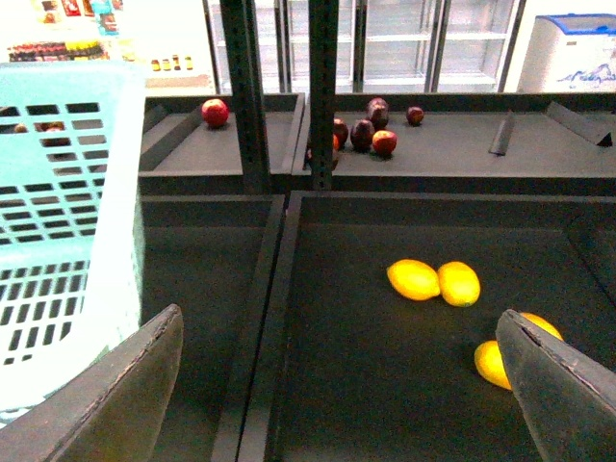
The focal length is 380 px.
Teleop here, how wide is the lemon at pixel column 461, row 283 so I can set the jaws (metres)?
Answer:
It's about 0.063 m across.
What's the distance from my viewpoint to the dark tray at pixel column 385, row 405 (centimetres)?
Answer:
51.0 cm.
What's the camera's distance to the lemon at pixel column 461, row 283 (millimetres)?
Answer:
About 642 mm.
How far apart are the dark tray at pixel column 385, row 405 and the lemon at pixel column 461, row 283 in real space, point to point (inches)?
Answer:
It comes to 9.9 in.
